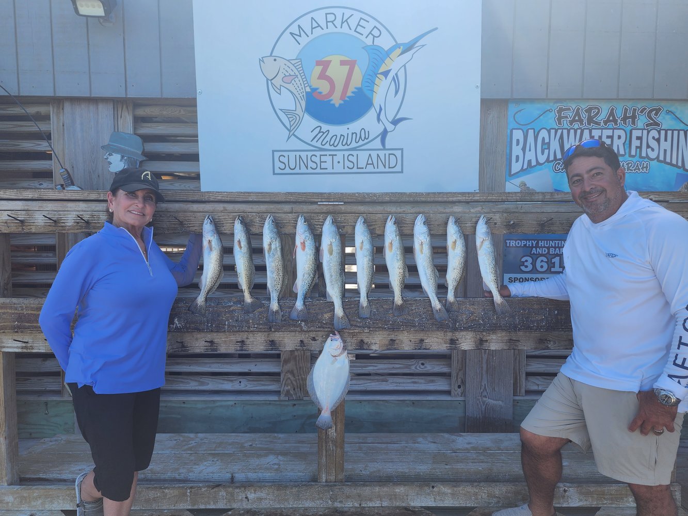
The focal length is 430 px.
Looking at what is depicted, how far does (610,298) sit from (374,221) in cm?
138

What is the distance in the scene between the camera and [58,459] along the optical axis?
3.25m

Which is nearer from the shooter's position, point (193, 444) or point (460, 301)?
point (460, 301)

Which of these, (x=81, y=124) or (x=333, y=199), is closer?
(x=333, y=199)

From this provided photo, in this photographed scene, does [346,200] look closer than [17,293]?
Yes

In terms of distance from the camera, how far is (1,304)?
272 centimetres

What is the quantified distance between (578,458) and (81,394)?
3.48 metres

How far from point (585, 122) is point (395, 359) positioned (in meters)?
2.69

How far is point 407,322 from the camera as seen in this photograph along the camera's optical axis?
2.77 meters

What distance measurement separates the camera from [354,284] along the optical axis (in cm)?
405

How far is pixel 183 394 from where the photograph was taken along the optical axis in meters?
4.04

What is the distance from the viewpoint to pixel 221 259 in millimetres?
2686

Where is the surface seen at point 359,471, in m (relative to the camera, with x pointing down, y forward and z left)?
(1.56, 3.16, -0.11)

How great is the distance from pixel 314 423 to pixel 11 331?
98.3 inches

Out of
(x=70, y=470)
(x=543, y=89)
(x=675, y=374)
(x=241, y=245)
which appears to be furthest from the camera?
(x=543, y=89)

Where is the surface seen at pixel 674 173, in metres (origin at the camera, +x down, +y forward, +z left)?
(-0.74, 3.77, -2.88)

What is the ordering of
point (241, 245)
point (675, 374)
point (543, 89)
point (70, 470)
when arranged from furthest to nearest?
point (543, 89)
point (70, 470)
point (241, 245)
point (675, 374)

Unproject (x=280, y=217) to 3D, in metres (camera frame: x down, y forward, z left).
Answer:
(-0.26, 2.79, 0.41)

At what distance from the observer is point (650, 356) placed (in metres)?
2.19

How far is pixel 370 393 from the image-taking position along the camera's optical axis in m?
4.11

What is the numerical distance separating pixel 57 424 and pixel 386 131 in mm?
3927

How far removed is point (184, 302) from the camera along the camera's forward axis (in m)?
2.78

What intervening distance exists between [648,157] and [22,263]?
5635mm
